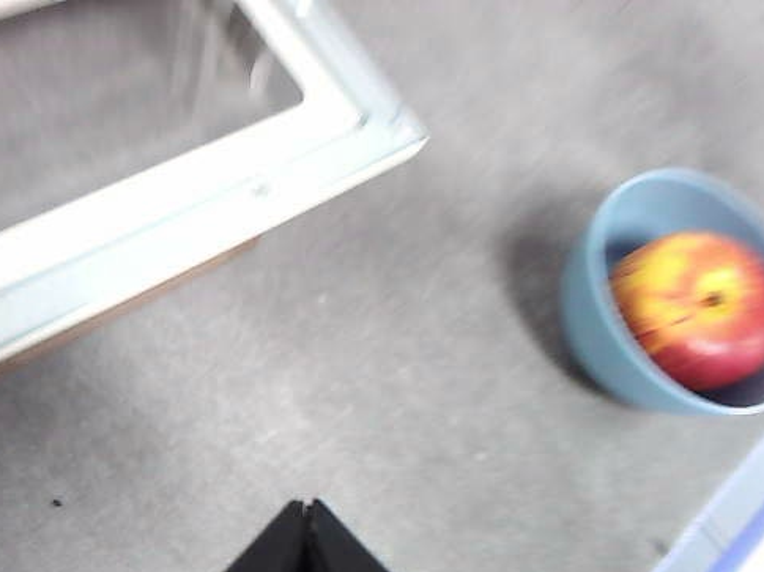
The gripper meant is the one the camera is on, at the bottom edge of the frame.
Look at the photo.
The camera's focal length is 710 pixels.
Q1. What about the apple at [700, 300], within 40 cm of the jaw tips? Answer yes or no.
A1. yes

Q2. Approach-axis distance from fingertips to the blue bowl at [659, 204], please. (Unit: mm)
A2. around 264 mm

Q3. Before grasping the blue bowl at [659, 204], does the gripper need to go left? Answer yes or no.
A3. no

